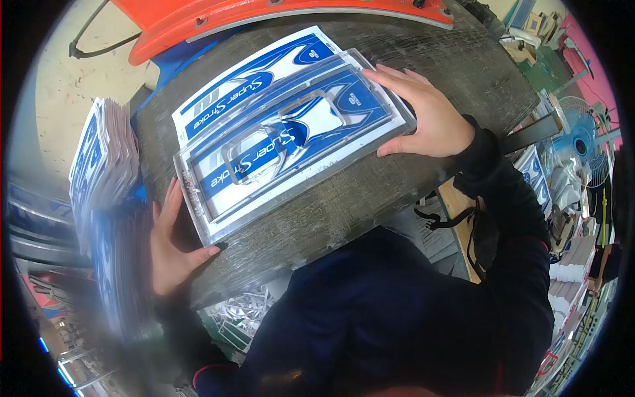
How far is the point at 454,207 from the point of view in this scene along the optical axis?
0.549 metres

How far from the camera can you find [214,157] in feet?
0.833

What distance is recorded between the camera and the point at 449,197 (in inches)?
21.71

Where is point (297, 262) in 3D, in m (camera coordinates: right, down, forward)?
(-0.026, 0.083, 0.247)

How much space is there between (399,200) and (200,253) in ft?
0.884

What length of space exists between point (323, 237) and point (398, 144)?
143 millimetres

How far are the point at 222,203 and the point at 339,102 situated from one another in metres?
0.204

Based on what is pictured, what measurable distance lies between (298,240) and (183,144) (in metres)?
0.241

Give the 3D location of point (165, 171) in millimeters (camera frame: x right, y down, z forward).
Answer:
(-262, -43, 273)

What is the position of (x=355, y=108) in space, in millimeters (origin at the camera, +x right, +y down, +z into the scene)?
(49, -115, 245)

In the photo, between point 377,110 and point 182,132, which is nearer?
point 377,110

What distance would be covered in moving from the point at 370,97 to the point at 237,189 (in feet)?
0.701

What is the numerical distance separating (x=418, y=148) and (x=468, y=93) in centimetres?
18.0

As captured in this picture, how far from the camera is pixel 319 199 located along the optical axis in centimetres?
25.1

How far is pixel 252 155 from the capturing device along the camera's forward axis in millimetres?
259

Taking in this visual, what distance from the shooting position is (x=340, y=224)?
246 millimetres

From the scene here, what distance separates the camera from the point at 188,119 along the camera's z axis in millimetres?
275

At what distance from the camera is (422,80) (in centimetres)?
22.3

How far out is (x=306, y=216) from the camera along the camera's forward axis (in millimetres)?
251
